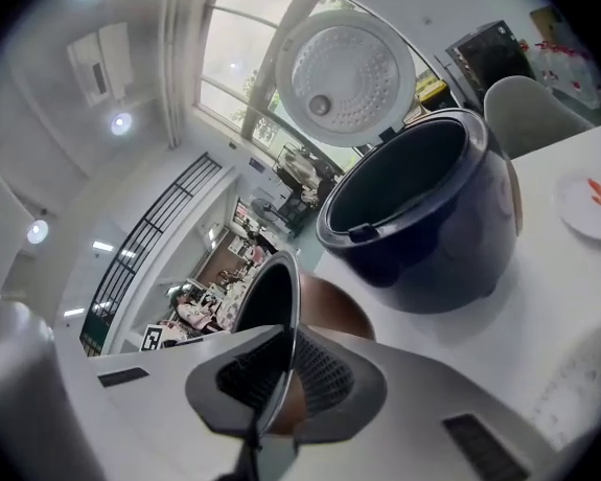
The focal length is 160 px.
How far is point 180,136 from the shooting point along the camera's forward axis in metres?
4.55

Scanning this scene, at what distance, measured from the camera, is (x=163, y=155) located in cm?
444.2

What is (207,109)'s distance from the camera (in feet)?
12.51

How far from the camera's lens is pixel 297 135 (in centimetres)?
377.9

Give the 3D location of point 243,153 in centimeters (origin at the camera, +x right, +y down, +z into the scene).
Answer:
(-179.8, -282.2, 455.9)

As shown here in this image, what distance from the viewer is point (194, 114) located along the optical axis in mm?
3722

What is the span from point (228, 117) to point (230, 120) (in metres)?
0.12

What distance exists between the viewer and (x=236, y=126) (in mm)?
4161

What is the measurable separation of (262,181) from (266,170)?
55.9 centimetres

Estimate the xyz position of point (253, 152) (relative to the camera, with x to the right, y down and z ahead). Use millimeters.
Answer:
(-1407, -2735, 4425)

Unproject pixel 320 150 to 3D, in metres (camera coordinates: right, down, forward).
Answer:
(0.547, -2.397, 3.920)

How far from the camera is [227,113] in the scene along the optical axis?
3.85m

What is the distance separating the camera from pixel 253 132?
4.17m

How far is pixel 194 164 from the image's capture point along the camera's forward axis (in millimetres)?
4938
